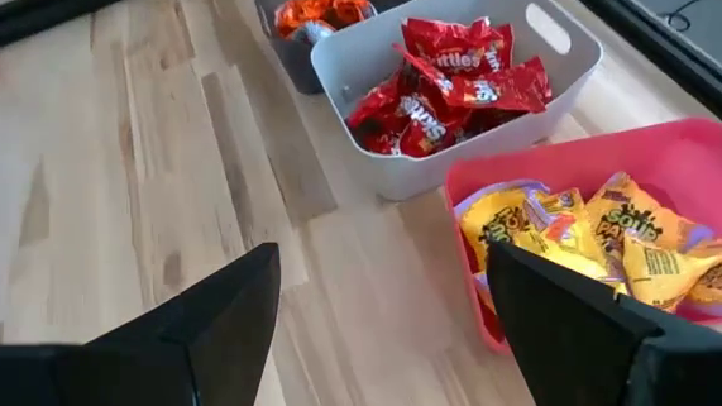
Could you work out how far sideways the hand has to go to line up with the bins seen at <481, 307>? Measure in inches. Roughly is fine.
right by 3
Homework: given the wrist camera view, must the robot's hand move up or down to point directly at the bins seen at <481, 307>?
down
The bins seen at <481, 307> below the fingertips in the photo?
yes
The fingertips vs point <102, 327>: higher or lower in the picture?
higher
